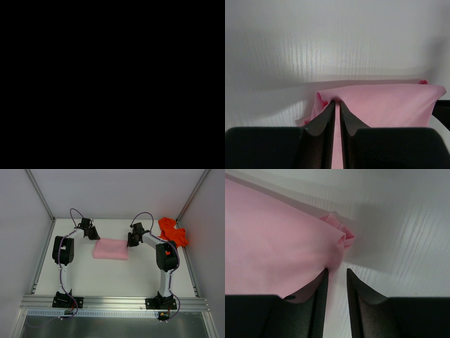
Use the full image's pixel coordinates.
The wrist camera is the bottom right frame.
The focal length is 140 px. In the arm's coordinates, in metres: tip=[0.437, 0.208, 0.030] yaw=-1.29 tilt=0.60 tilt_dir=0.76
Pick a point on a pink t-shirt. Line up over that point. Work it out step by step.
Pink t-shirt: pixel (278, 250)
Where the gripper would land: (340, 266)
Error right in the image ≈ -0.082 m
Error up in the image ≈ 0.013 m
Image right, in the arm's axes = (cos(yaw), sin(yaw)) = (cos(-1.29), sin(-1.29)) = (0.277, -0.961)
Image up, in the arm's axes = (-sin(yaw), cos(yaw)) = (0.961, 0.277)
Move = error right × image right + error up × image up = -0.082 × (0.277, -0.961) + 0.013 × (0.961, 0.277) = (-0.010, 0.082) m
Target = tip + move = (0.437, 0.208) + (-0.010, 0.082) = (0.427, 0.290) m
Length of the move = √((-0.010)² + 0.082²) = 0.083 m
Lined up to begin with (within 0.02 m)? 0.083 ≥ 0.02, so no
